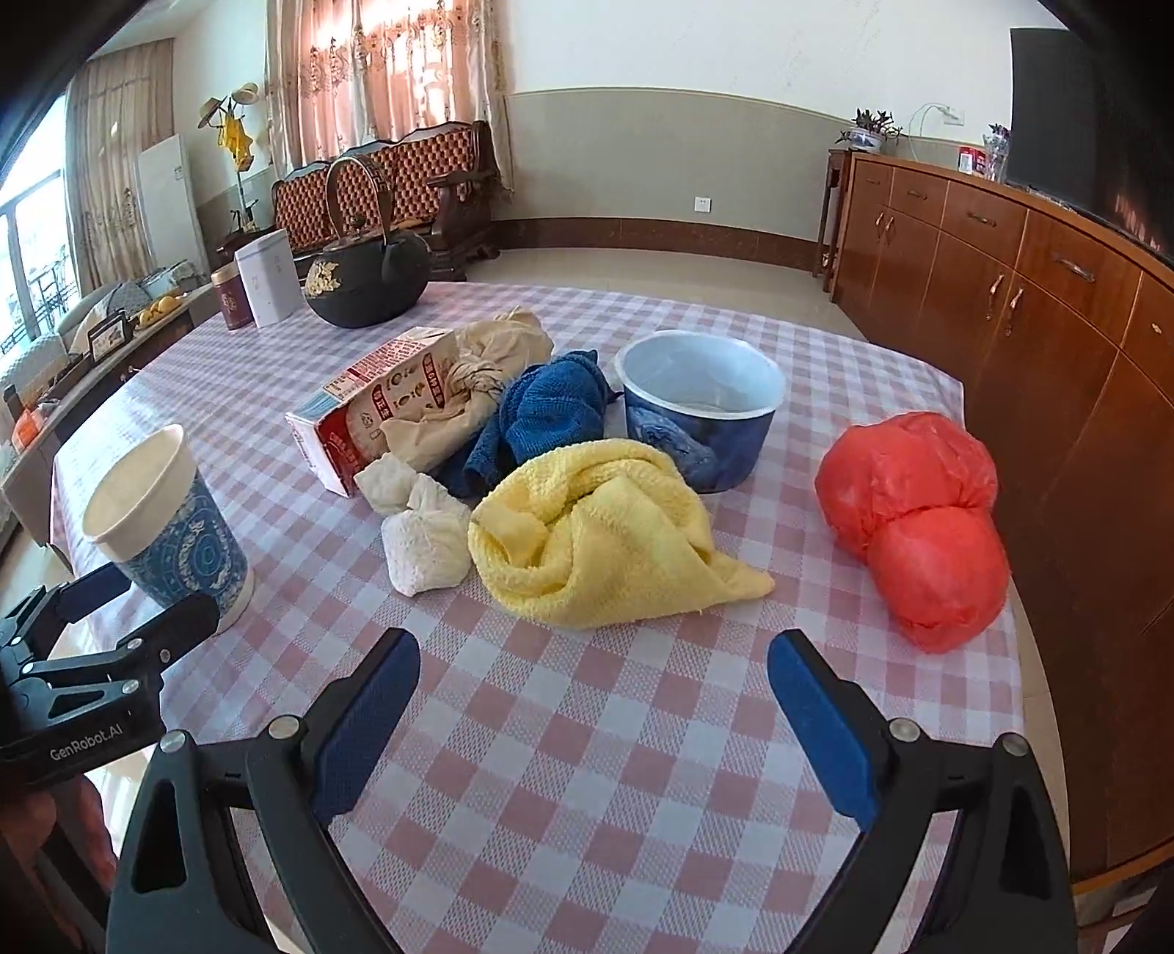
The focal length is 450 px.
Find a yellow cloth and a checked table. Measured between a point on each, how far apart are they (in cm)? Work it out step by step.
Yellow cloth: at (601, 535), depth ≈ 14.1 cm
Checked table: at (587, 770), depth ≈ 12.7 cm
Offset across the image ≈ 7.6 cm
Depth offset = 14.1 - 12.7 = 1.4 cm
Total distance = √(offset across the image² + depth offset²) = √(7.6² + 1.4²) = 7.7 cm
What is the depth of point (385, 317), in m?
0.406
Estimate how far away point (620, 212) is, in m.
2.101
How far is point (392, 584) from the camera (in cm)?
18.1
